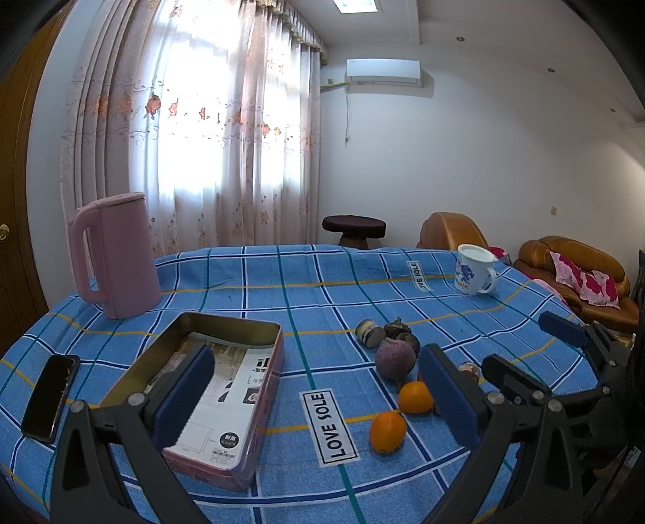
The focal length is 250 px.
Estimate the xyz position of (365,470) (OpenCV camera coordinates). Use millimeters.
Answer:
(44, 171, 162)

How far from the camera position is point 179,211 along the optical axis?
113.3cm

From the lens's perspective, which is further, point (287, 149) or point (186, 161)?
point (287, 149)

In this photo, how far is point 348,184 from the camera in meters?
2.57

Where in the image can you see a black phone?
(50,396)

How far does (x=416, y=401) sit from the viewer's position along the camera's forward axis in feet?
0.70

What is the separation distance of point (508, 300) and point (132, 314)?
77.9cm

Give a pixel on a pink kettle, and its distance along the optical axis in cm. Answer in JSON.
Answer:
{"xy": [115, 253], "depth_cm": 31.5}

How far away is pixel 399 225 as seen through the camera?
8.282 ft

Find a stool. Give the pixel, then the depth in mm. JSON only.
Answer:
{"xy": [354, 227], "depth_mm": 2166}

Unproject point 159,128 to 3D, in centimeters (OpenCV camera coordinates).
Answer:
(-71.1, -66.9, 80.5)

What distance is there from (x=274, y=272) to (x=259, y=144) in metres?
1.41

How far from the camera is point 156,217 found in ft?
3.09

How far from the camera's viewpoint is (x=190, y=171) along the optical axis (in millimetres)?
1102

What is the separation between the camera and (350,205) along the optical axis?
263.4 cm

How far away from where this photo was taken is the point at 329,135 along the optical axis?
7.973 ft

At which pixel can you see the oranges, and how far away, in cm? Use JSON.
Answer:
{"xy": [388, 431], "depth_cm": 17.9}

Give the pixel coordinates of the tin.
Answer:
(213, 387)

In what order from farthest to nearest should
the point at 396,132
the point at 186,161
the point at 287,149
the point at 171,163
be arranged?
the point at 396,132 → the point at 287,149 → the point at 186,161 → the point at 171,163

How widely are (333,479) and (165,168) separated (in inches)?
50.01

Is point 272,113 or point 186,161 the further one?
point 272,113

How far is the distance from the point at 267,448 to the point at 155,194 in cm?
112.5
